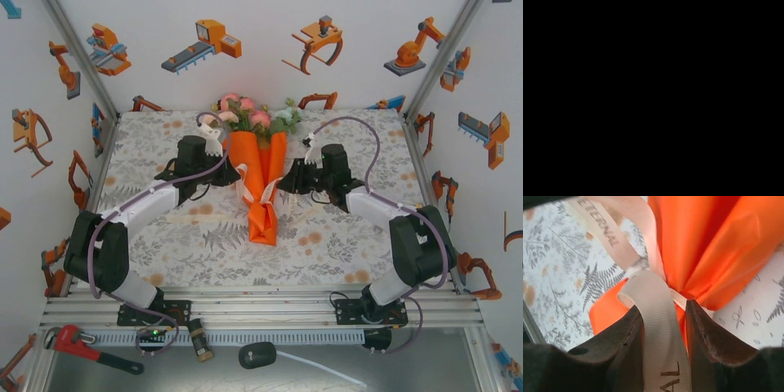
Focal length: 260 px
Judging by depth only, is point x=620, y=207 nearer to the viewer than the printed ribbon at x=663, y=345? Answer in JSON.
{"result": false}
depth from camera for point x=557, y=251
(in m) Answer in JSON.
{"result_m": 0.475}
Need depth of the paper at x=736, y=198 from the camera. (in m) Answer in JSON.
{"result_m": 0.193}
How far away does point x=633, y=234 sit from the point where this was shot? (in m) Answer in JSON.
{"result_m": 0.348}
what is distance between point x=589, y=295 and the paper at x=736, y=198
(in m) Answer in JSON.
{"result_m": 0.276}
